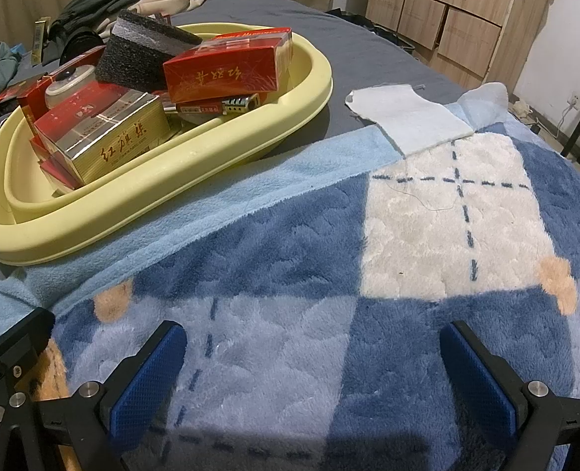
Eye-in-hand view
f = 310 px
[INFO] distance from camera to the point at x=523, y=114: 1.28 m
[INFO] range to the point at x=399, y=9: 1.47 m
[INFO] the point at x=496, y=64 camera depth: 1.21 m
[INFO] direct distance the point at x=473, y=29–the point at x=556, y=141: 0.81 m
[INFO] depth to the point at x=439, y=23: 1.30 m
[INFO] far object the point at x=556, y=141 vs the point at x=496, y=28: the point at x=556, y=141
